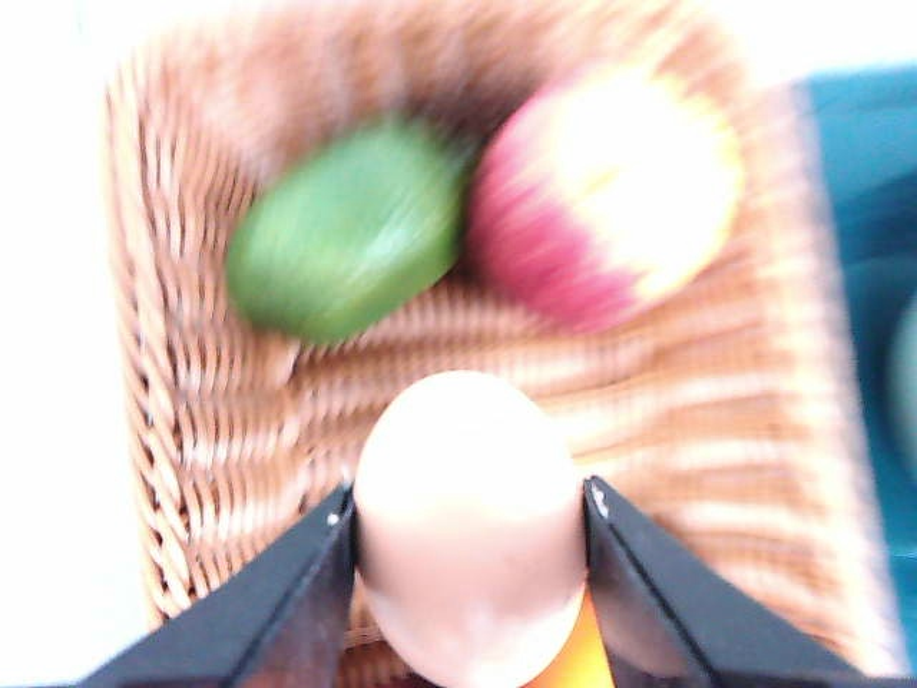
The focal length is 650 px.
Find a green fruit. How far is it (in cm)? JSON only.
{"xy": [347, 245], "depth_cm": 18.6}
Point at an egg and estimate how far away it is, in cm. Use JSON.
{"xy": [467, 521], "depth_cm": 10.7}
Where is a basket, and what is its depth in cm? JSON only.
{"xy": [186, 473], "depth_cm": 18.1}
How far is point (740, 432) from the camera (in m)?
0.21
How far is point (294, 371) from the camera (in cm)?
23.2
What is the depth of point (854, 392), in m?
0.26
